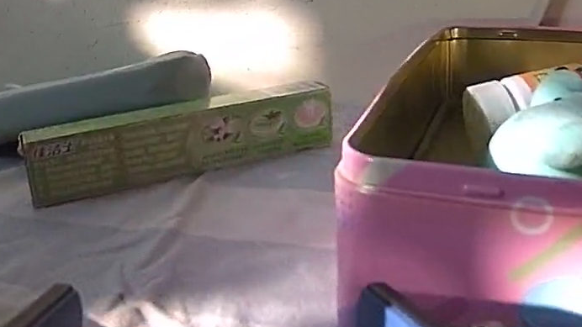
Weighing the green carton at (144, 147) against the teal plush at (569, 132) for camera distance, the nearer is the teal plush.
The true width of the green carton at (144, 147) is 44mm.
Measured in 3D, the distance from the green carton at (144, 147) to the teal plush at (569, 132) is 237mm.
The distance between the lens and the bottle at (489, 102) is 315mm.
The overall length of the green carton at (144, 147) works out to 197mm.
